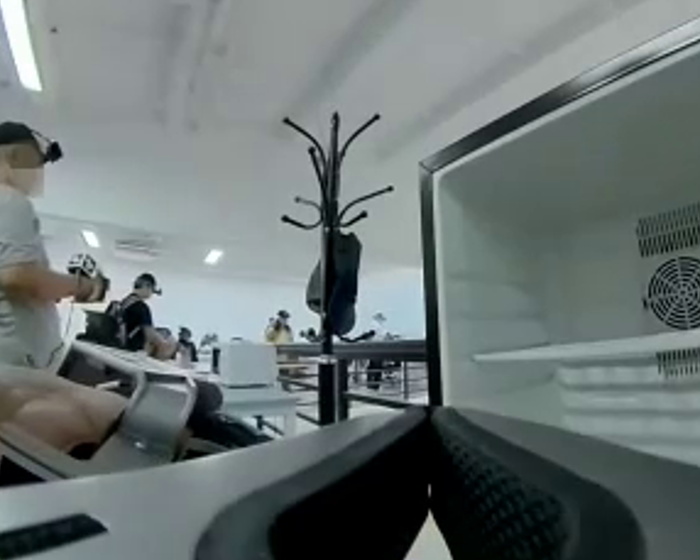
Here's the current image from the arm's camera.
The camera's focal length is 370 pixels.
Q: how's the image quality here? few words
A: soft and a bit blurry
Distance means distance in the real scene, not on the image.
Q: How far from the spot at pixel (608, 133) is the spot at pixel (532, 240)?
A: About 20.2 cm, straight-line.
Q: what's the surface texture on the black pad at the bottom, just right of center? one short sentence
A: It has a raised, bumpy grid-like texture.
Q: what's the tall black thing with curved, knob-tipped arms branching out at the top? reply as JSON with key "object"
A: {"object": "coat rack"}
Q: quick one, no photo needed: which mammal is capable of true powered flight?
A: the bat
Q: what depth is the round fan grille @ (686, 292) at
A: It's roughly 31.2 cm from the lens.
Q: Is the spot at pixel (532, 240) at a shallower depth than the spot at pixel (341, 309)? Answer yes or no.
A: yes
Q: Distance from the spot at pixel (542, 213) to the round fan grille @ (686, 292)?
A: Best guess: 20.6 cm.
